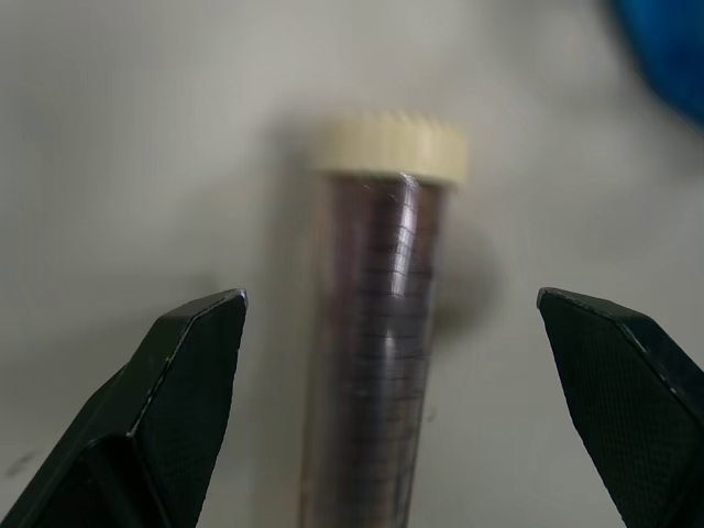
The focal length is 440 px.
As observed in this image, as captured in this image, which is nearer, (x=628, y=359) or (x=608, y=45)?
(x=628, y=359)

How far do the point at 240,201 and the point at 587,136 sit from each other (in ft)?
0.305

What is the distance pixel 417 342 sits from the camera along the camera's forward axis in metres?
0.099

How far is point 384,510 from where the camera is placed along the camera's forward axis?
101 mm

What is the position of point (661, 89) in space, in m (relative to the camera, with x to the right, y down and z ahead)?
(0.079, -0.045, 0.110)

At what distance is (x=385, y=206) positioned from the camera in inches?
3.60

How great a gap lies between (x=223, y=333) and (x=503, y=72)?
94mm

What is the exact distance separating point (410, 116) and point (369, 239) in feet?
0.125

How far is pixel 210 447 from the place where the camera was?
78mm

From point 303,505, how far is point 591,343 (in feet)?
0.252

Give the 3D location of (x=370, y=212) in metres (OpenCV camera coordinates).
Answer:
(0.004, -0.011, 0.092)

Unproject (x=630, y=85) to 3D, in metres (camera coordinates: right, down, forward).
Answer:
(0.074, -0.048, 0.115)

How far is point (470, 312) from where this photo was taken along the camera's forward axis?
11.4cm

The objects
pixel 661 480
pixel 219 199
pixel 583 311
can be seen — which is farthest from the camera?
pixel 219 199

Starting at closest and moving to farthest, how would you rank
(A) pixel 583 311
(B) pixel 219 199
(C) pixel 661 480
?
(C) pixel 661 480, (A) pixel 583 311, (B) pixel 219 199

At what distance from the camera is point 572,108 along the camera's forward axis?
0.114m

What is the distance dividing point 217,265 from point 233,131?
0.035 m

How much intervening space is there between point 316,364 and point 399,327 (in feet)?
0.076

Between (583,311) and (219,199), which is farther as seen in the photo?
(219,199)

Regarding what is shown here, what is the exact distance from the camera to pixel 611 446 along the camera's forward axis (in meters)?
0.074

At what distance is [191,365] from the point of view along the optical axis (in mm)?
71

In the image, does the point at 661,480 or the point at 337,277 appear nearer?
the point at 661,480

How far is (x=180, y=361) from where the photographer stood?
2.64 inches
